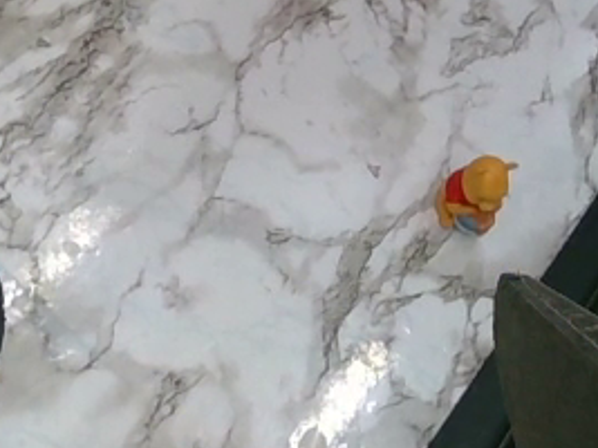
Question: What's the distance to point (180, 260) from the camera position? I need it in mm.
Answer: I'd say 422 mm.

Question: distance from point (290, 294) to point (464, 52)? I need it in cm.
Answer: It comes to 19.1 cm.

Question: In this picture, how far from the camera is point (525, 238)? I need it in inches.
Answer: Around 19.4 in.

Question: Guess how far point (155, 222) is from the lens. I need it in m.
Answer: 0.423 m, roughly.

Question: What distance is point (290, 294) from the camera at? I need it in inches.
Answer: It's roughly 17.2 in from the lens.

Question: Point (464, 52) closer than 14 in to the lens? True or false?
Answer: False.

